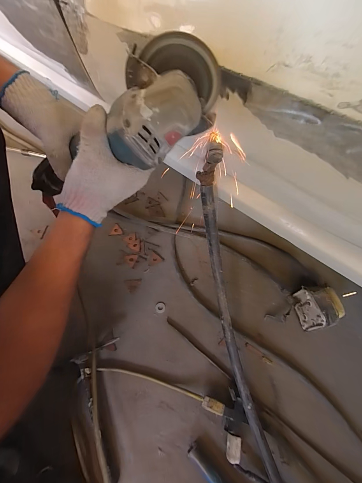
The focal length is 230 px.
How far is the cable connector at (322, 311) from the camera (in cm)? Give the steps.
Edge pixels: (294, 309), (344, 309)
Actual size ~ 11.2 cm
Size in the image = 344 - 294 = 50 px
Distance from the camera = focal length * actual size / size in the image = 230 * 11.2 / 50 = 51.5 cm
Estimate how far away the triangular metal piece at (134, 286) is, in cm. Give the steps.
Edge pixels: (124, 282), (141, 282)
Actual size ~ 4.3 cm
Size in the image = 141 - 124 = 17 px
Distance from the camera = focal length * actual size / size in the image = 230 * 4.3 / 17 = 58.2 cm
